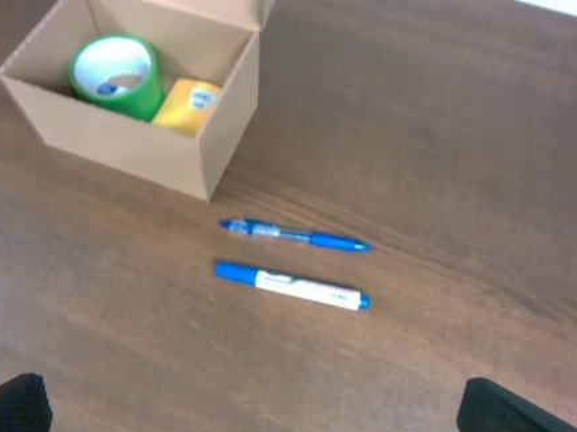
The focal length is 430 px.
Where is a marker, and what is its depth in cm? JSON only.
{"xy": [337, 297], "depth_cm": 37.8}
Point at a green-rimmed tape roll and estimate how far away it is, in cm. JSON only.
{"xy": [116, 80], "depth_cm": 49.3}
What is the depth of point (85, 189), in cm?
43.7
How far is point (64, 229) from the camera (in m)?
0.418
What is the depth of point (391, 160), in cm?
45.5
